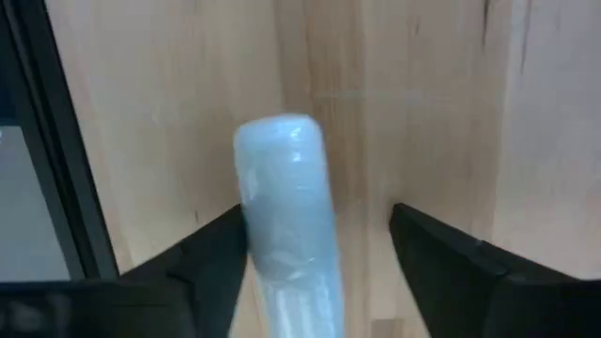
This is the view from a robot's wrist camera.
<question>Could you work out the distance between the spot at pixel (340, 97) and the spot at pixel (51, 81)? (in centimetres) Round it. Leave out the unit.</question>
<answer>10</answer>
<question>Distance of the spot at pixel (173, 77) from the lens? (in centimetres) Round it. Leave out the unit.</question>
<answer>10</answer>
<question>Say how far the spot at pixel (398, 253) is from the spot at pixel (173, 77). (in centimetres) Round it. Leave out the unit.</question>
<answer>10</answer>
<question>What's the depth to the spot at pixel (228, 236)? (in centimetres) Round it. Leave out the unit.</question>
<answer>8</answer>
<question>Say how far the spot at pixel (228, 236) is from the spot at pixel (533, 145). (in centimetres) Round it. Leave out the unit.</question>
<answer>10</answer>
